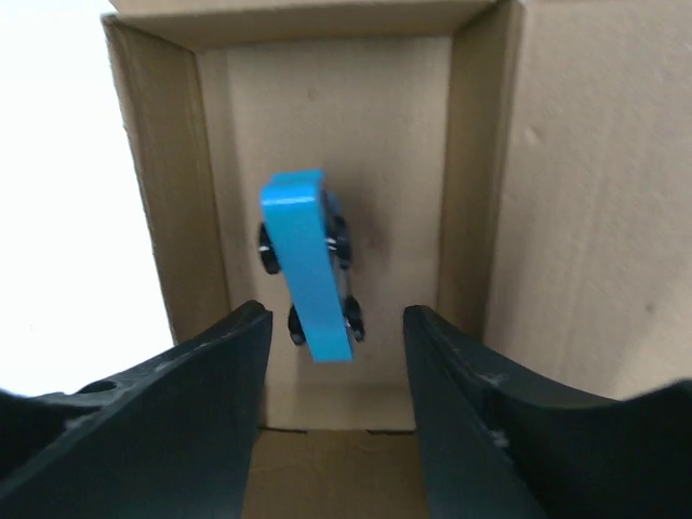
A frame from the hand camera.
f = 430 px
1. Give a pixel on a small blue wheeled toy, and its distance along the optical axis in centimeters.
(306, 265), 12.4 cm
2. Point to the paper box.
(476, 195)
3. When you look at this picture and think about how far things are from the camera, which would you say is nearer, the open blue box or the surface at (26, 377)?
There isn't an open blue box in this view.
